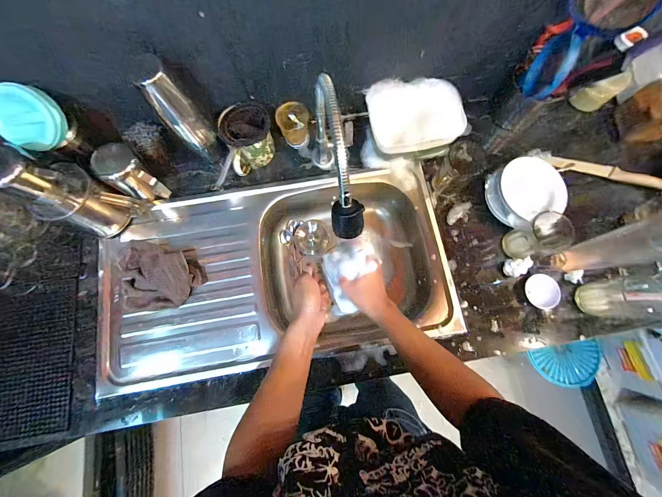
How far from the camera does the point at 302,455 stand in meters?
0.31

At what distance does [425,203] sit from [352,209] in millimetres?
310

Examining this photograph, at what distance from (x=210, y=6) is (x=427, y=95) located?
0.44 m

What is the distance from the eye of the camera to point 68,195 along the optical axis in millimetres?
539

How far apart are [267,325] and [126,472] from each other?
3.449 ft

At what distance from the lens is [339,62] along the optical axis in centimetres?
58.3

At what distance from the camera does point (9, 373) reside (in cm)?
63.1

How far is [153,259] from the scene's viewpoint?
0.58 meters

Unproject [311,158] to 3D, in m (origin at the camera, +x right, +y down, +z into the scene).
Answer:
(-0.047, -0.218, 0.684)

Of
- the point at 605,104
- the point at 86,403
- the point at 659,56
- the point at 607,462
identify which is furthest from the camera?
the point at 607,462

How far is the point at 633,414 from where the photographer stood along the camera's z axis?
107.1cm

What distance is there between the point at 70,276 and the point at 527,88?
3.540 feet

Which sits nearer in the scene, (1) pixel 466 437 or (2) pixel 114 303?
(1) pixel 466 437

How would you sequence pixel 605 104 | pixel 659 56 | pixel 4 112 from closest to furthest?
pixel 4 112, pixel 659 56, pixel 605 104

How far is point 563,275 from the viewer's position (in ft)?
2.00

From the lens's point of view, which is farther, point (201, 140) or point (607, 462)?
point (607, 462)

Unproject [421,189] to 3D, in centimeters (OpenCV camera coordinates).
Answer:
(20.9, -13.5, 65.5)

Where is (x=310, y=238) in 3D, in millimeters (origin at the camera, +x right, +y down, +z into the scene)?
(-53, -27, 745)

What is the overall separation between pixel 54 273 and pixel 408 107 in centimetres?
82.4

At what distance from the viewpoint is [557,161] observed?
2.145ft

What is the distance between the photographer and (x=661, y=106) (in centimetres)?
61.7

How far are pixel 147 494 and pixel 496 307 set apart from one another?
1.53 metres

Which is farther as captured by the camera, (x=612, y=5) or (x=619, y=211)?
(x=619, y=211)
